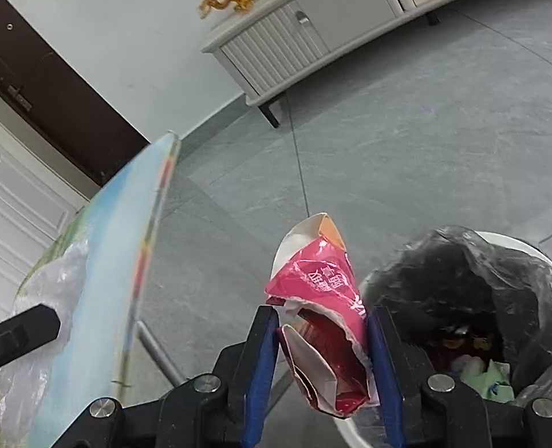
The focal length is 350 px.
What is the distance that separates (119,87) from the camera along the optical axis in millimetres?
1412

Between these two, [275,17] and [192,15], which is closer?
[275,17]

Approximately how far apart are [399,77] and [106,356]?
1.091 metres

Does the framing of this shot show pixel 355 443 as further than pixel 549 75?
No

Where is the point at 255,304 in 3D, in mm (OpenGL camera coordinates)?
(-51, -191, -826)

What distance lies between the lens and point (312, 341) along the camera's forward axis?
0.111m

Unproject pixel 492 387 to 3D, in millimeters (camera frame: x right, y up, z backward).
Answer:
(238, -186, -311)

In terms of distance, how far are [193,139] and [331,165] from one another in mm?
899

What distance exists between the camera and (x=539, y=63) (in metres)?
0.682

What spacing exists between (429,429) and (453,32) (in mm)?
1302

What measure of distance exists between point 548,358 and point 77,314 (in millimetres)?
427

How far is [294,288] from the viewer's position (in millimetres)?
118

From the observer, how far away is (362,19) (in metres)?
0.989

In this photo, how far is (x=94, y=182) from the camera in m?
2.450

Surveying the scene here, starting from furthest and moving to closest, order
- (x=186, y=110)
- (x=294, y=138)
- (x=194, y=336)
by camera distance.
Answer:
(x=186, y=110)
(x=294, y=138)
(x=194, y=336)

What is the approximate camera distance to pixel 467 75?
0.826m

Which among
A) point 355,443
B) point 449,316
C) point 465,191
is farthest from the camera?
point 465,191

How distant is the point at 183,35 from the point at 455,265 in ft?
4.506

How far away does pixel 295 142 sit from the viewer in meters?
1.136

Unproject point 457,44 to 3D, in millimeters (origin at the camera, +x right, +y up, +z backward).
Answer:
(575, 599, -934)

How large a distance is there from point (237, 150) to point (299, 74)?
389 millimetres

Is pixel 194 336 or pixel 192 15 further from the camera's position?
pixel 192 15

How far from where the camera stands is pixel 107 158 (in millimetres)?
2366
